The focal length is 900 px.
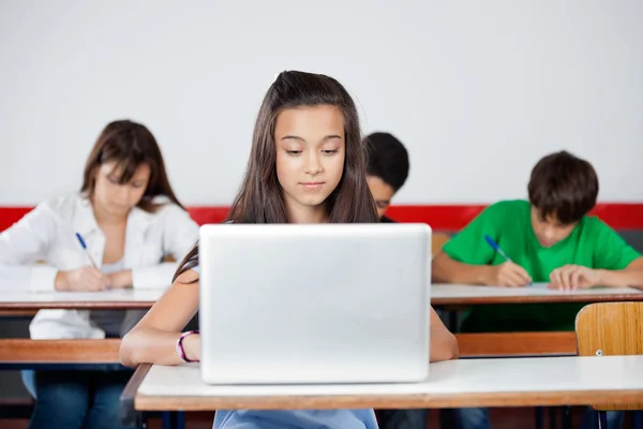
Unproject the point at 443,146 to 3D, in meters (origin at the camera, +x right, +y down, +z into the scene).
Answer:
(0.50, -0.28, 3.72)

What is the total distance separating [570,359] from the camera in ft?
4.74

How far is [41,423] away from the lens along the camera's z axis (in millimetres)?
2266

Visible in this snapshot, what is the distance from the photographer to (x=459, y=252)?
2.80 meters

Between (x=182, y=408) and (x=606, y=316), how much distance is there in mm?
965

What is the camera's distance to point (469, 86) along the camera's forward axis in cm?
374

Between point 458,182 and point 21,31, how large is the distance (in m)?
1.88

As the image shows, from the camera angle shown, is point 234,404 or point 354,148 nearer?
point 234,404

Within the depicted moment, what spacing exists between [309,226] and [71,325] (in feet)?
5.36

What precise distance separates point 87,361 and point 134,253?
0.54m

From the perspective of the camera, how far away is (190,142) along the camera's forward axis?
367 cm

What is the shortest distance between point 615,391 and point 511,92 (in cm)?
267

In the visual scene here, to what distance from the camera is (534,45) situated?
148 inches

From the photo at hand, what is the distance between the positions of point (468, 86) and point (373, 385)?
2706 mm

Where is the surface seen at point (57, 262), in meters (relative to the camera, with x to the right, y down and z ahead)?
(-0.81, 0.15, 2.78)

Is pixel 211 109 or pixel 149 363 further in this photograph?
pixel 211 109

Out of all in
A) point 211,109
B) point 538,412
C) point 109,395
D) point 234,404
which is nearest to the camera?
point 234,404

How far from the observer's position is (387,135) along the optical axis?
2.84 meters

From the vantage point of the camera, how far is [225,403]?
1.14 meters

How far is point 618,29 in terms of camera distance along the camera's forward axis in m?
3.78

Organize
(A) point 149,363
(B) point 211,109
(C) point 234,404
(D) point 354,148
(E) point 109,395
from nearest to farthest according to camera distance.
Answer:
(C) point 234,404 → (A) point 149,363 → (D) point 354,148 → (E) point 109,395 → (B) point 211,109

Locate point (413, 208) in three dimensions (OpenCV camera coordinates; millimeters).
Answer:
(374, -24, 3693)

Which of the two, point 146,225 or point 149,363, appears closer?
point 149,363
